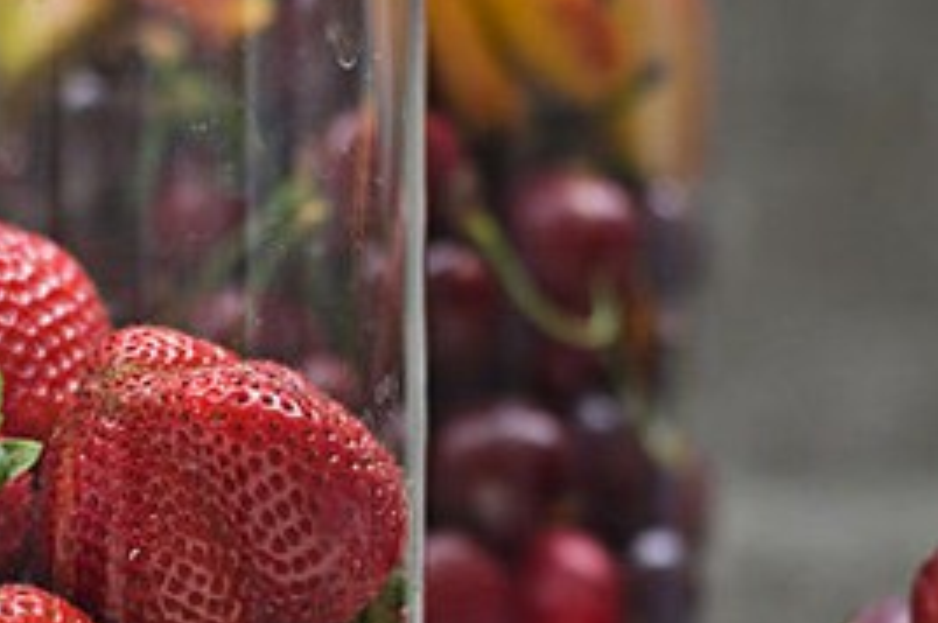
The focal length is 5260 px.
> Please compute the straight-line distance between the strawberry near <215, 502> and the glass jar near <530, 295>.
14.7 cm
